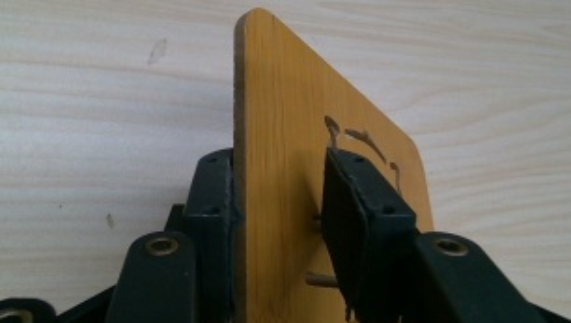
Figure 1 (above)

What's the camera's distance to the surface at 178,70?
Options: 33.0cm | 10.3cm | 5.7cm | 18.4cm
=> 18.4cm
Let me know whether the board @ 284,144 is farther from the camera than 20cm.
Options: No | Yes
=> No
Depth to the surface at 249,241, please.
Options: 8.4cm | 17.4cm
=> 8.4cm
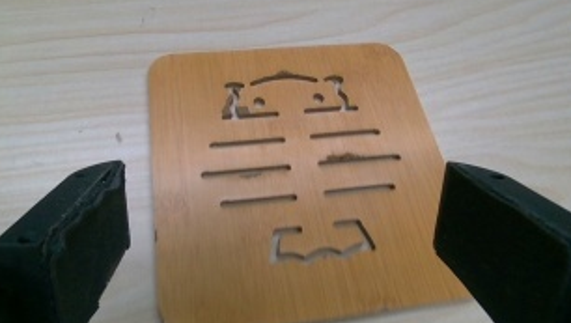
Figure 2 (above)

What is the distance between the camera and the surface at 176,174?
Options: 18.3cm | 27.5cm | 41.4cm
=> 18.3cm
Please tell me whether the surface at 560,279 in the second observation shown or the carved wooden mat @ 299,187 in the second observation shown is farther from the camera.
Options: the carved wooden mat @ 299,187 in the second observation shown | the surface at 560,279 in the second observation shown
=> the carved wooden mat @ 299,187 in the second observation shown
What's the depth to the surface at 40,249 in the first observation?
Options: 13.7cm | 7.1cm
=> 13.7cm
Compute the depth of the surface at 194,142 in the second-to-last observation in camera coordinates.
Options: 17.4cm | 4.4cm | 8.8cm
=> 17.4cm
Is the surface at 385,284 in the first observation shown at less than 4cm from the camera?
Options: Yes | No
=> No
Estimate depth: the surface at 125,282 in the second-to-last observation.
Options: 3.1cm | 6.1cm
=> 6.1cm
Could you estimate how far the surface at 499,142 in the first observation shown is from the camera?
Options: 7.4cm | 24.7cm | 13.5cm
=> 24.7cm
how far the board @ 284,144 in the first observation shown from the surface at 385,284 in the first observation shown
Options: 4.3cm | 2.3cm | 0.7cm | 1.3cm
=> 4.3cm
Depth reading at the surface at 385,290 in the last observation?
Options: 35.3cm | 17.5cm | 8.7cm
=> 17.5cm
